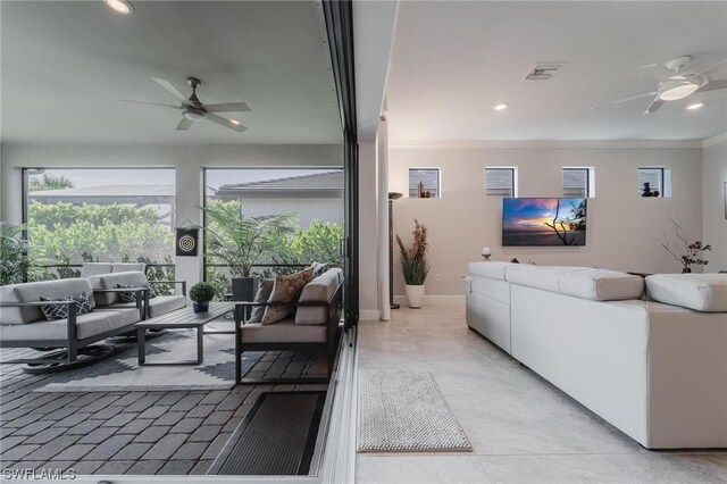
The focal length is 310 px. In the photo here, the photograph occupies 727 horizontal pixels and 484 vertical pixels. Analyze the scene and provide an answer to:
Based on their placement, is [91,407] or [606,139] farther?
[606,139]

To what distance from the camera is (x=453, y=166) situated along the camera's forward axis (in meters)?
5.44

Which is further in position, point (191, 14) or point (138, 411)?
point (191, 14)

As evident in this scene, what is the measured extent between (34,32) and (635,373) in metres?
4.69

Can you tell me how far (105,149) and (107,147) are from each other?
0.05 metres

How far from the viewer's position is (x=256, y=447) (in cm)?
153

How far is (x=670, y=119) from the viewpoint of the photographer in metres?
4.51

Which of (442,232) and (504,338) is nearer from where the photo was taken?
(504,338)

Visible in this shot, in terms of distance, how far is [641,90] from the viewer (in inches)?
144

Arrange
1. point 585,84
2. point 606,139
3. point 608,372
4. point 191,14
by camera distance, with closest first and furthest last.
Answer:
1. point 608,372
2. point 191,14
3. point 585,84
4. point 606,139

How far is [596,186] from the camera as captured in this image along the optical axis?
5465mm

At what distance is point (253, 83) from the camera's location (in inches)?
134

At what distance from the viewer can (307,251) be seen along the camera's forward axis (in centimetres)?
536

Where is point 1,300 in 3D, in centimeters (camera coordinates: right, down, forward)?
(-286, 46, 246)

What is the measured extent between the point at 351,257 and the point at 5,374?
3098mm

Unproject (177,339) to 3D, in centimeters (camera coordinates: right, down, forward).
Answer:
(-207, 108, 346)

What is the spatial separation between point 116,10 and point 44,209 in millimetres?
4188

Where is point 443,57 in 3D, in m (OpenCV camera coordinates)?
(0.77, -1.76, 2.97)

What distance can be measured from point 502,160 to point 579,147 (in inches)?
54.0

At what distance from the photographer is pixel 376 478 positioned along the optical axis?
1.17 metres

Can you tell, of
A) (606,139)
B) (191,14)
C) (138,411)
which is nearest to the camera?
(138,411)

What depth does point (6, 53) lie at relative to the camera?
2.81m

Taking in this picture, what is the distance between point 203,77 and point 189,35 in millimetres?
685
